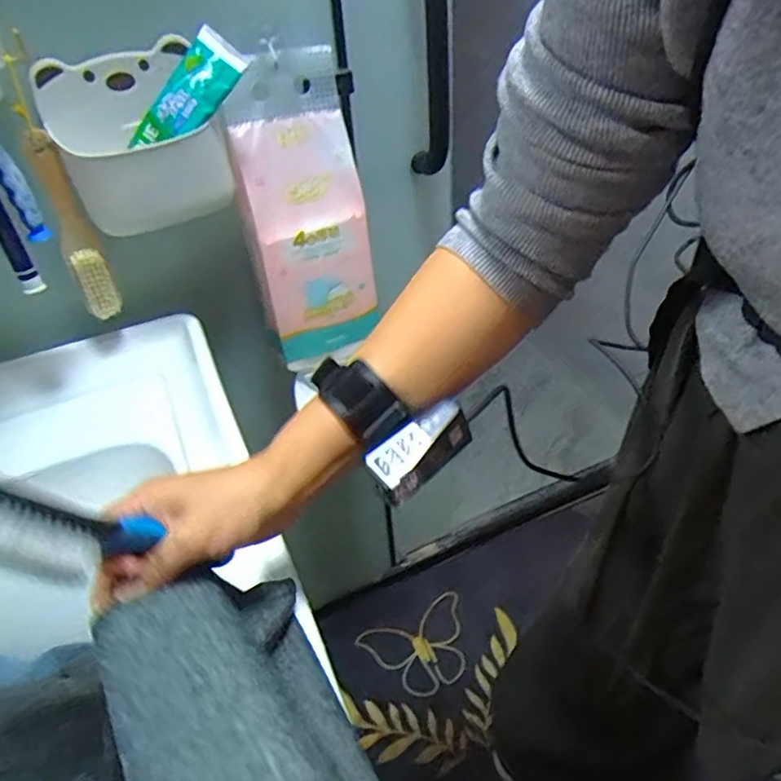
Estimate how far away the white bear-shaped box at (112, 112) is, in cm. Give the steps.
Opposite edges: (108, 54), (164, 229)
True size ≈ 17.7 cm
Size in the image = √((164 − 108)² + (229 − 54)²) = 184 px
Focal length ≈ 590 px
Depth = focal length × true size / size in the image = 590 × 17.7 / 184 = 56.8 cm
